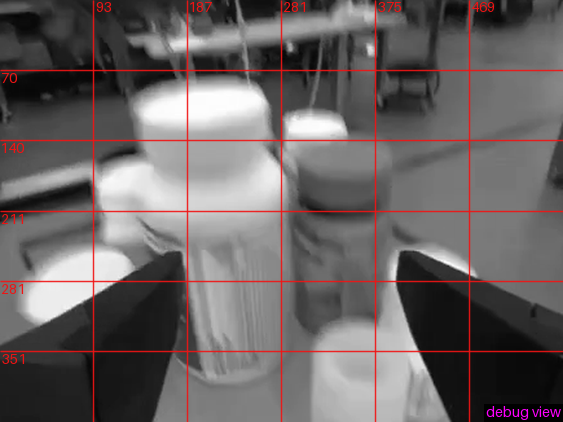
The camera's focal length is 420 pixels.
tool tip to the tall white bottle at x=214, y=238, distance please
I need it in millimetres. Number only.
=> 49
